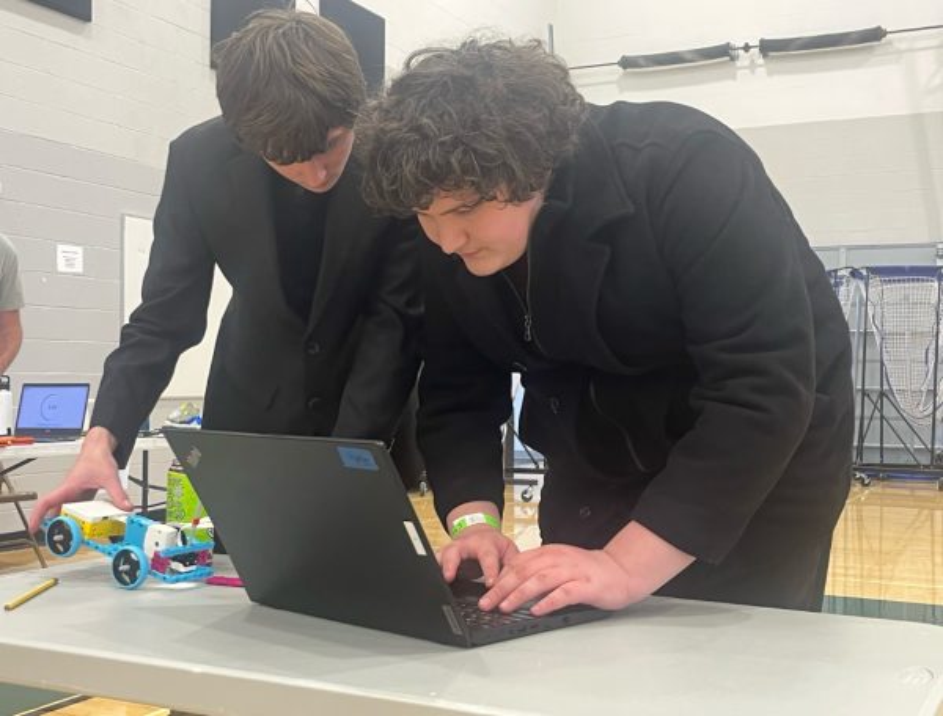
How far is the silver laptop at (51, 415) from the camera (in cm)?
417.2
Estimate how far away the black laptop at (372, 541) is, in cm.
85.5
